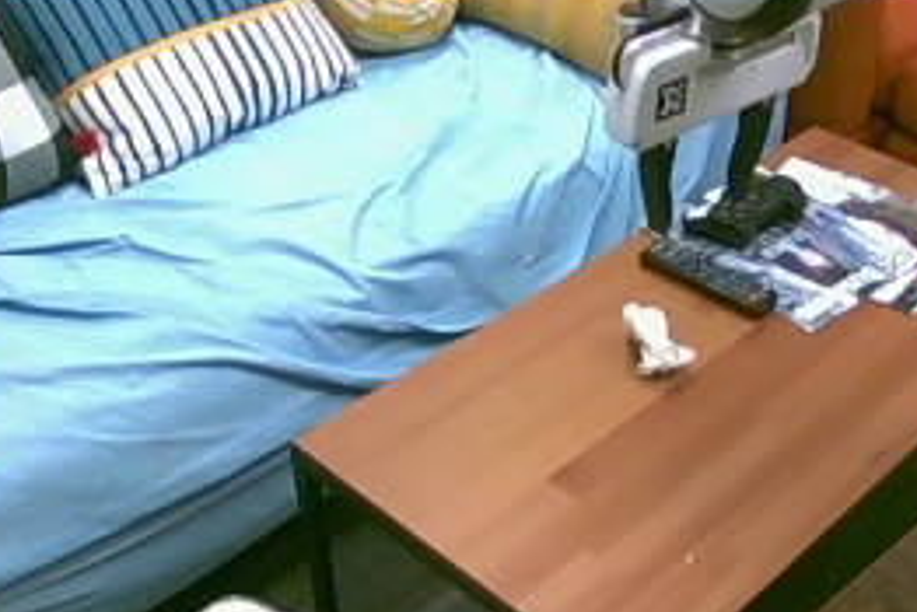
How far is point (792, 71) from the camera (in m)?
1.099
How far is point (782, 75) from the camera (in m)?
1.092
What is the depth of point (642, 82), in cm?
98.8
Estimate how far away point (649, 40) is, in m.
0.992
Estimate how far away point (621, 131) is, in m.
1.014
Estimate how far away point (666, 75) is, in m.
1.000
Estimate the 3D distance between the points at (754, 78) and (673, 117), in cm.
8.5
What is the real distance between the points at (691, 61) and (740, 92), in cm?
7.2
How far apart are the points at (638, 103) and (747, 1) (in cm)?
16.3
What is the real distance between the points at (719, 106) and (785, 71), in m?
0.074
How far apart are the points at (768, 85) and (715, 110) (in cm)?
5.8
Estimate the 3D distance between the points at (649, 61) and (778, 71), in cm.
14.8
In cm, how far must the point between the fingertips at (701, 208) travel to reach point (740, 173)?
4.4
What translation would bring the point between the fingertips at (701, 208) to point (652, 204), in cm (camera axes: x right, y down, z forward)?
-4.2, -0.1, -3.8
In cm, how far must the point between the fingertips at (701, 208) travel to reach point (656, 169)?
8.5
